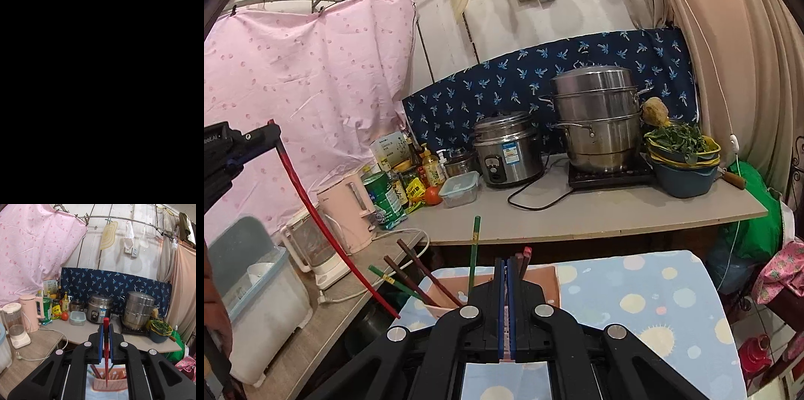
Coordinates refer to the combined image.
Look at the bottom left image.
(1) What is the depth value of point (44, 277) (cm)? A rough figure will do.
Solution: 87 centimeters.
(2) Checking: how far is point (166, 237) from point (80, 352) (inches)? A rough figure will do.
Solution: 58 inches.
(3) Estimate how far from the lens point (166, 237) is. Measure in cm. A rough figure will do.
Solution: 75 centimeters.
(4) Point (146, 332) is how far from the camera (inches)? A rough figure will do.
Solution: 30 inches.
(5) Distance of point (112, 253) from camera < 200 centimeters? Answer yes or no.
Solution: Yes.
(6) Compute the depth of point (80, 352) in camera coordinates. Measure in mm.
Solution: 69 millimeters.
